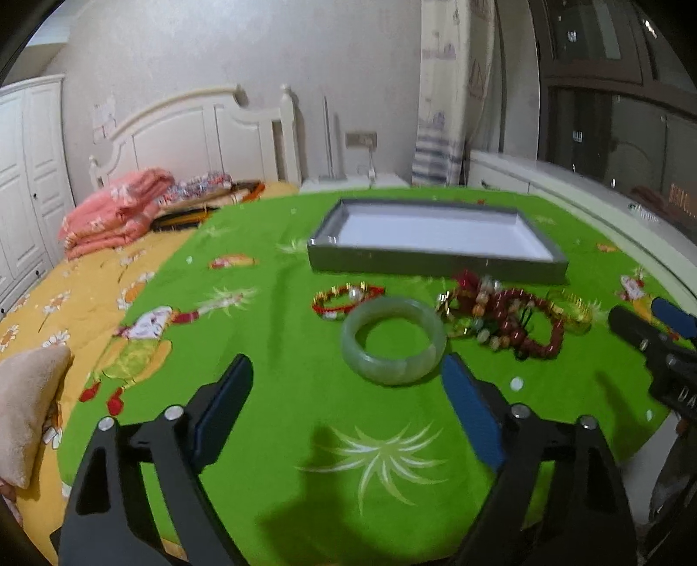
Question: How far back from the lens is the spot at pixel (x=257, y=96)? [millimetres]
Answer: ~1149 millimeters.

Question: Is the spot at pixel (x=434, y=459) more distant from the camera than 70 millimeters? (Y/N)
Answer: Y.

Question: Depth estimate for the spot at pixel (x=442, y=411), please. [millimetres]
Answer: ~151 millimeters.

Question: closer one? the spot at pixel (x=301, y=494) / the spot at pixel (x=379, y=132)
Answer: The spot at pixel (x=301, y=494).

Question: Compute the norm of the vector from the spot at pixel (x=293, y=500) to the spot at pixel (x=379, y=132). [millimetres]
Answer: ~1570 millimeters.

